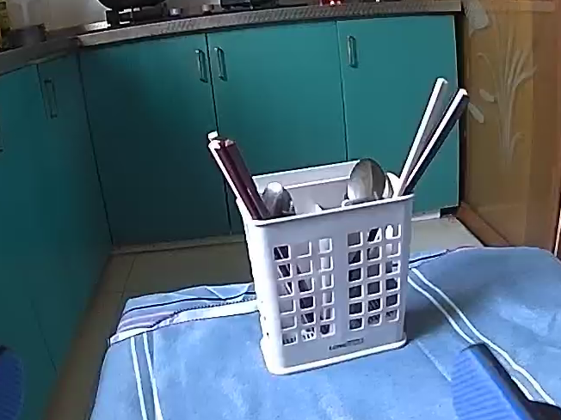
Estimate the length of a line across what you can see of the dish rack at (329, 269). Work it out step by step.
Real size ~ 18.3 cm
Edges: (319, 166), (350, 358)
Apparent size = sqrt((350 - 319)**2 + (358 - 166)**2) = 194 px
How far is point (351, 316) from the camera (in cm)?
45.9
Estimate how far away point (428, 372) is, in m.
0.44
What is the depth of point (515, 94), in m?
1.36
